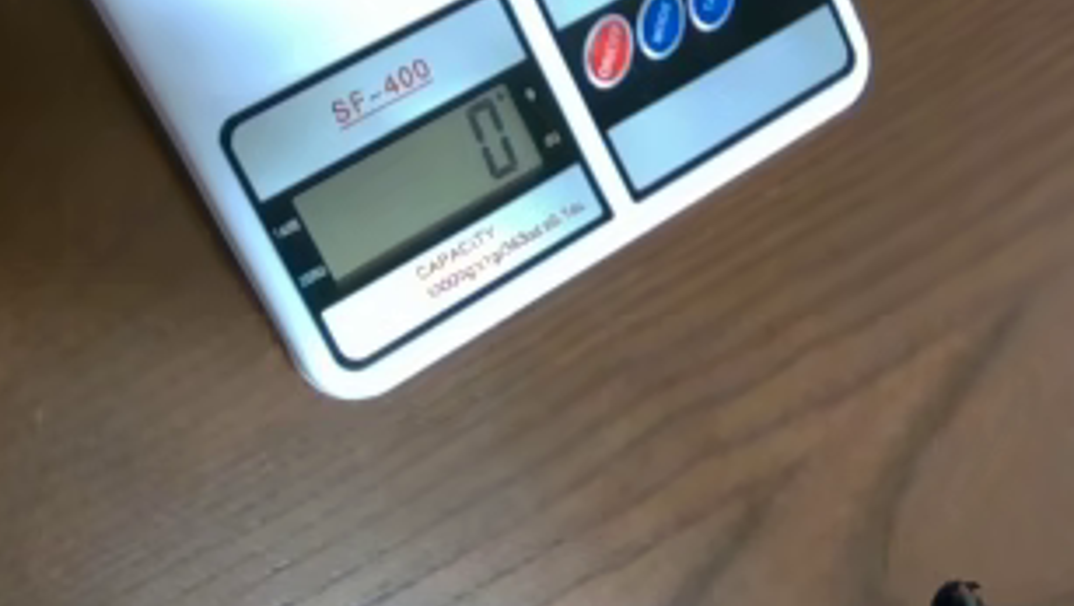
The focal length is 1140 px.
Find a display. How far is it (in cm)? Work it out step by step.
Location: (467, 152)
Edge pixels: (315, 241), (522, 123)
Size in pixels = √((522 - 315)² + (241 - 123)²) = 238 px
Actual size ≈ 5.0 cm
Depth = focal length · actual size / size in pixels = 1140 · 5.0 / 238 = 23.9 cm
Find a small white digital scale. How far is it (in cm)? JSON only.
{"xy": [474, 50], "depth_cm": 23.1}
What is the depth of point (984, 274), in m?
0.280
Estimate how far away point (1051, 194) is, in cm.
28.7
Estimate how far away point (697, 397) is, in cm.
25.7
